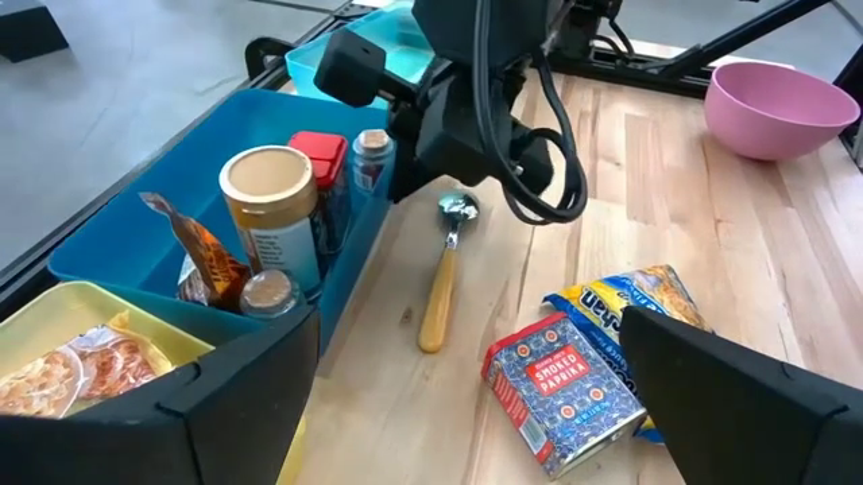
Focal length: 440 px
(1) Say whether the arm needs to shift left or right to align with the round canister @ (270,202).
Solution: Left.
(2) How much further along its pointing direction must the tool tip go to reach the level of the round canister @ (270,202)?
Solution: ~16.2 cm.
